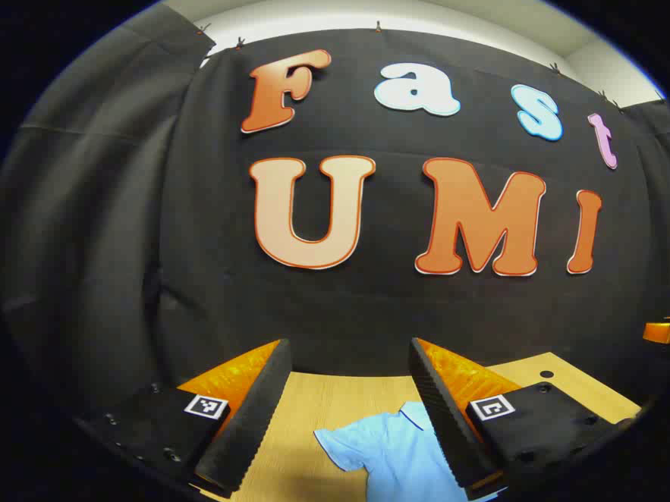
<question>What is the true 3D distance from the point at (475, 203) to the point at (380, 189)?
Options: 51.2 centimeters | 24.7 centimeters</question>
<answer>24.7 centimeters</answer>
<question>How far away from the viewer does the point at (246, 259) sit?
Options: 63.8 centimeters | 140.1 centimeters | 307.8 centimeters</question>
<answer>63.8 centimeters</answer>
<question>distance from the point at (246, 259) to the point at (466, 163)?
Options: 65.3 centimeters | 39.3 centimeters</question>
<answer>65.3 centimeters</answer>
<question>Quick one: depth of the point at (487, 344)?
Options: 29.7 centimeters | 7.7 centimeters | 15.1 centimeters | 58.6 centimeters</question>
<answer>58.6 centimeters</answer>
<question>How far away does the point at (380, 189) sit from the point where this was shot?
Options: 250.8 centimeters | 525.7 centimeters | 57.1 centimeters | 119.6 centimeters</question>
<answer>57.1 centimeters</answer>
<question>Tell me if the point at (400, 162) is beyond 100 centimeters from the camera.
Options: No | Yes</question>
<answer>No</answer>
